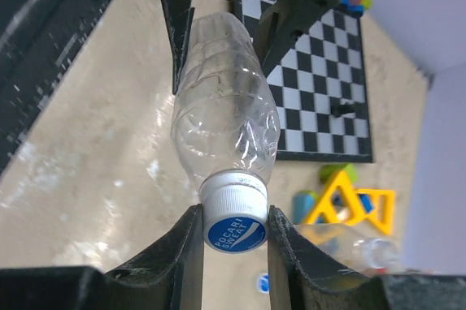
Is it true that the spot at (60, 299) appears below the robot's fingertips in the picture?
Yes.
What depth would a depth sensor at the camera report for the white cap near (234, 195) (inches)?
About 5.5 inches.
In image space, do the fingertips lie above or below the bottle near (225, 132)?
Below.
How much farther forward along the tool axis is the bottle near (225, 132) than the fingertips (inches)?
About 1.6 inches.
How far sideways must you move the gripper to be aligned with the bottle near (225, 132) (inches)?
0.2 inches left.
